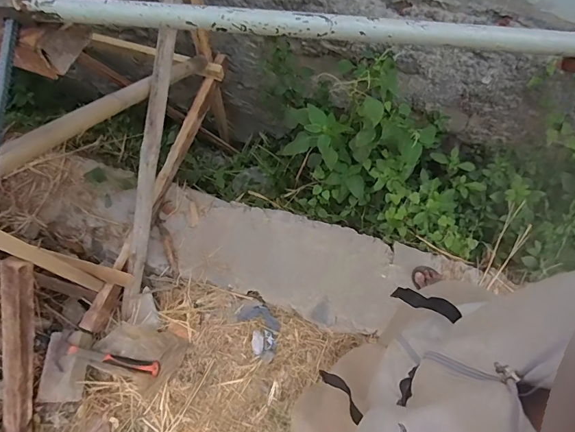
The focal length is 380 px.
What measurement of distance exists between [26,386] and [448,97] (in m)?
1.81

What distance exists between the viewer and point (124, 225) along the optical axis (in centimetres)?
150.3

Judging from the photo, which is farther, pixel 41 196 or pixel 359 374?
pixel 41 196

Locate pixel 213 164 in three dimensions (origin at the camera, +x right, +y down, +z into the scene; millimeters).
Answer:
(-457, -322, 2384)

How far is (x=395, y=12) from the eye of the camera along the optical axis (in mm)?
1443

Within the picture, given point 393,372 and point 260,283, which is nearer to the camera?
point 393,372

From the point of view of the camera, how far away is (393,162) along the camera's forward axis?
1.60m

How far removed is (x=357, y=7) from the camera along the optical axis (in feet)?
4.78

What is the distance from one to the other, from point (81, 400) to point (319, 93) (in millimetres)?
1550

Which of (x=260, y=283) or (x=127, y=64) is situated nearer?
(x=260, y=283)

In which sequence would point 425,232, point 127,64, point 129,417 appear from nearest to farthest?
point 129,417 < point 425,232 < point 127,64

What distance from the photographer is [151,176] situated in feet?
4.35

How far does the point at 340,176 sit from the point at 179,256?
2.442ft

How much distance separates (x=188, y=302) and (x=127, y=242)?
0.31 metres

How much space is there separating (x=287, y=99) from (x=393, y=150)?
0.60 m

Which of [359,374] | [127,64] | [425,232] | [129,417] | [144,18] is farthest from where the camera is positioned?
[127,64]

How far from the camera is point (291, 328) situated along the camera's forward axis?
4.595ft

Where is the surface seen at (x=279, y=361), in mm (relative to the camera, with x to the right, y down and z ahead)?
(-26, 518, 1368)

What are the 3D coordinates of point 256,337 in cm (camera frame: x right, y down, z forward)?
(-11.1, 44.0, 140.2)

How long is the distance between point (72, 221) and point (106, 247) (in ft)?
0.62

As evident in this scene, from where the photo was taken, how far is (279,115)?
206.0cm

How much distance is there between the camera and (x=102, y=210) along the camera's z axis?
1572 mm

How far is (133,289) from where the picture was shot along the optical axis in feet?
4.67
